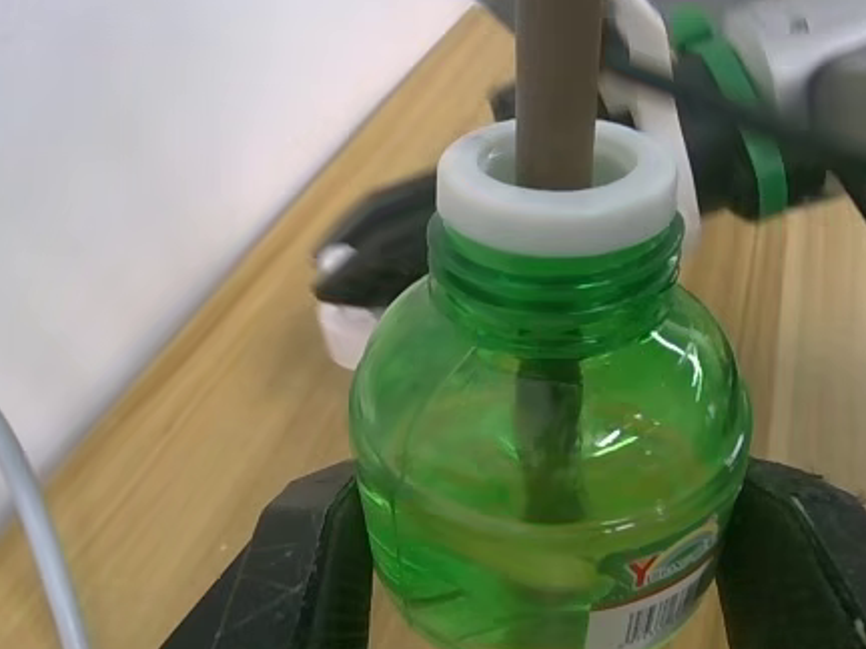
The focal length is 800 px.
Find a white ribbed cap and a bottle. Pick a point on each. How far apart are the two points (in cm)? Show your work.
White ribbed cap: pixel (626, 209), depth: about 6.4 cm
Bottle: pixel (554, 423), depth: about 7.2 cm
Offset in the image plane: about 1.8 cm
Depth offset = 7.2 - 6.4 = 0.8 cm
Distance = sqrt(offset in the image plane^2 + depth offset^2) = sqrt(1.8^2 + 0.8^2) = 2.0 cm
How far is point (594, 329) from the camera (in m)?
0.069
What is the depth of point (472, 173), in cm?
6.8
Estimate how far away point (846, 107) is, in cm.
21.8
